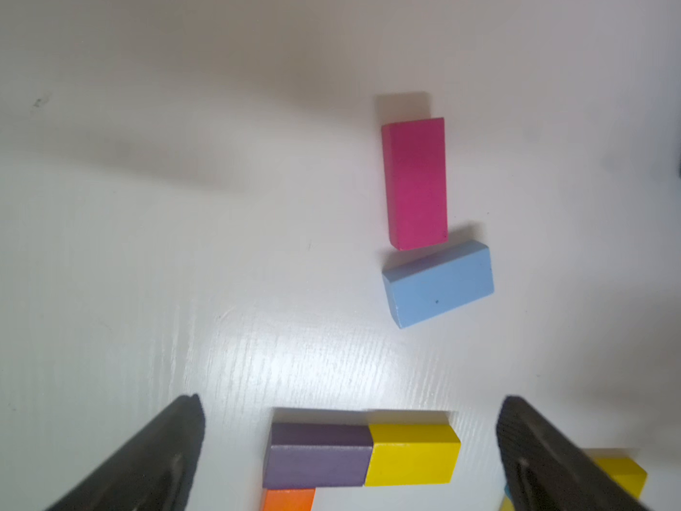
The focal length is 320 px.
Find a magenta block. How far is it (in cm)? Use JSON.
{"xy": [414, 140], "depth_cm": 15.7}
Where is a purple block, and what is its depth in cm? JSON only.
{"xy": [315, 455], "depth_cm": 18.4}
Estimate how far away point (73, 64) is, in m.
0.13
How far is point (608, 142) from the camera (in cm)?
20.0
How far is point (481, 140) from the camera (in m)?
0.18
